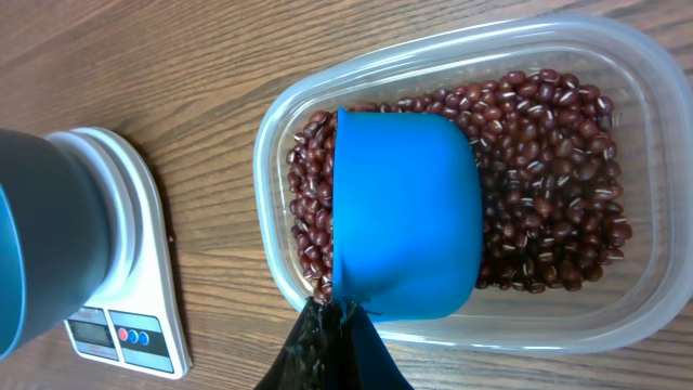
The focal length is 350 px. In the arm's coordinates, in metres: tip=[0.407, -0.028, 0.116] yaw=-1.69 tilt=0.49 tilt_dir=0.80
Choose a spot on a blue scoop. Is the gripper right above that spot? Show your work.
Blue scoop: pixel (407, 222)
Spot straight below the gripper: (362, 299)
Gap right in the picture ~ 0.011 m
Gap up in the picture ~ 0.024 m
Picture right, in the arm's axes = (cos(yaw), sin(yaw)) = (cos(-1.69), sin(-1.69)) = (-0.119, -0.993)
Picture up, in the arm's axes = (-sin(yaw), cos(yaw)) = (0.993, -0.119)
Move = gap right * picture right + gap up * picture up = 0.011 * (-0.119, -0.993) + 0.024 * (0.993, -0.119) = (0.023, -0.014) m
Goal = tip + move = (0.407, -0.028) + (0.023, -0.014) = (0.430, -0.042) m
Length of the move = sqrt(0.023**2 + (-0.014)**2) = 0.027 m
Lined up (within 0.02 m)? 0.027 >= 0.02, so no
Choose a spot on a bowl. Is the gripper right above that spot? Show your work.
Bowl: pixel (598, 319)
Spot straight below the gripper: (362, 299)
Gap right in the picture ~ 0.071 m
Gap up in the picture ~ -0.011 m
Picture right, in the arm's axes = (cos(yaw), sin(yaw)) = (cos(-1.69), sin(-1.69)) = (-0.119, -0.993)
Picture up, in the arm's axes = (-sin(yaw), cos(yaw)) = (0.993, -0.119)
Move = gap right * picture right + gap up * picture up = 0.071 * (-0.119, -0.993) + (-0.011) * (0.993, -0.119) = (-0.019, -0.069) m
Goal = tip + move = (0.407, -0.028) + (-0.019, -0.069) = (0.388, -0.097) m
Length of the move = sqrt((-0.019)**2 + (-0.069)**2) = 0.072 m
Lined up (within 0.02 m)? 0.072 >= 0.02, so no
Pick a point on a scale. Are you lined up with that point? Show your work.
Scale: pixel (126, 328)
Spot straight below the gripper: (362, 299)
Gap right in the picture ~ -0.255 m
Gap up in the picture ~ -0.115 m
Picture right, in the arm's axes = (cos(yaw), sin(yaw)) = (cos(-1.69), sin(-1.69)) = (-0.119, -0.993)
Picture up, in the arm's axes = (-sin(yaw), cos(yaw)) = (0.993, -0.119)
Move = gap right * picture right + gap up * picture up = -0.255 * (-0.119, -0.993) + (-0.115) * (0.993, -0.119) = (-0.084, 0.267) m
Goal = tip + move = (0.407, -0.028) + (-0.084, 0.267) = (0.323, 0.239) m
Length of the move = sqrt((-0.084)**2 + 0.267**2) = 0.280 m
Lined up (within 0.02 m)? 0.280 >= 0.02, so no
